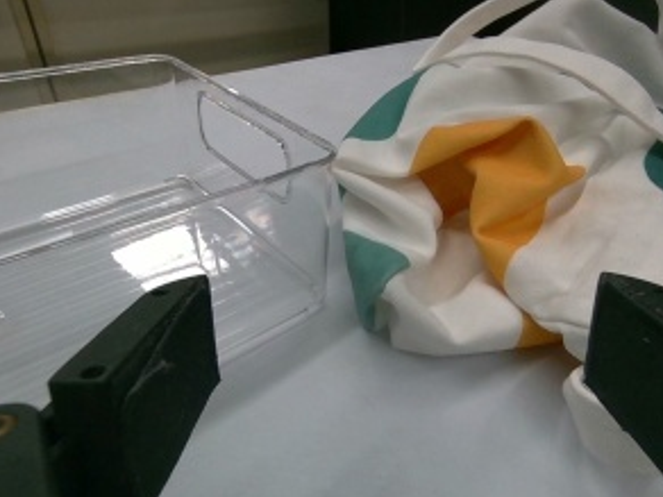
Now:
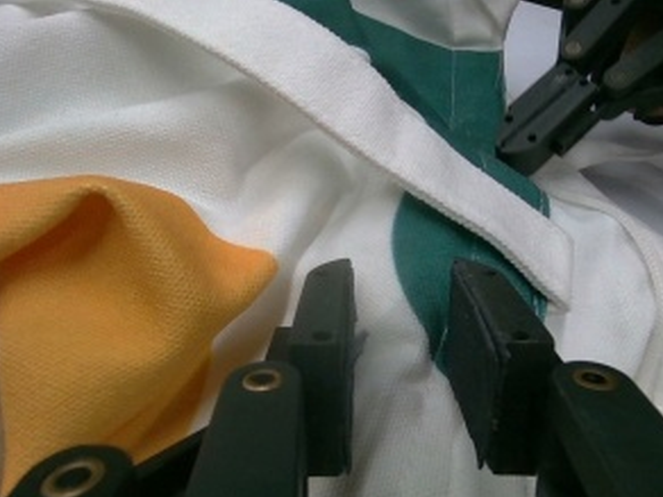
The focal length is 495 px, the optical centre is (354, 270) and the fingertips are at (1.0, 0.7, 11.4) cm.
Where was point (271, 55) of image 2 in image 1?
[594, 74]
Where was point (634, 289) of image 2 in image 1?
out of view
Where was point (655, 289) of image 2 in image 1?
out of view
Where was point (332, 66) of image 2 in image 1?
[624, 82]
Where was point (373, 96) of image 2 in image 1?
[643, 97]
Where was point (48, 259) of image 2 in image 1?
[494, 149]
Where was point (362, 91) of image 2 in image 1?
[638, 95]
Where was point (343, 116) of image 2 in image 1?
[629, 101]
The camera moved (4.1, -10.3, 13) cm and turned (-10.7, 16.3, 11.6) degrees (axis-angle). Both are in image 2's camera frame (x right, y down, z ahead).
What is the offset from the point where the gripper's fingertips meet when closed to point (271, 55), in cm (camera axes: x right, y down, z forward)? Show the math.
Match in image 1: (594, 74)
Lens distortion: small
Corrected for the turn = (594, 74) rotated by (10.7, -16.3, -11.6) degrees = (400, -53)
Disparity in x = 400 - 271 = 129 px
Pixels from centre = 400 - 354 = 46 px
Depth = (focal length × move right - pixels from centre × move ahead) / disparity = (495 × 4.1 - 46 × 13) / 129 = (2029.5 - 598) / 129 = 1431.5 / 129 = 11.1 cm
Right of the camera = (x - centre x) × depth / focal length = (271 - 354) × 11.1 / 495 = -1.9 cm
Down from the camera = (y - centre y) × depth / focal length = (55 - 270) × 11.1 / 495 = -4.8 cm
Offset = (right, down, depth) - fingertips = (-1.9, -4.8, 11.1) - (1.0, 0.7, 11.4) = (-2.9, -5.5, -0.3) cm
Would the fingertips close on that exact spot? no
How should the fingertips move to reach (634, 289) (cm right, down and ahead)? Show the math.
Match in image 1: out of view, so can't triangulate
Depth ≈ 14.2 cm
Right of the camera = (x - centre x) × depth / focal length = (634 - 354) × 14.2 / 495 = 8.0 cm
Down from the camera = (y - centre y) × depth / focal length = (289 - 270) × 14.2 / 495 = 0.5 cm
Offset = (right, down, depth) - fingertips = (8.0, 0.5, 14.2) - (1.0, 0.7, 11.4) = (7.0, -0.2, 2.8) cm
Would the fingertips close on that exact spot? no
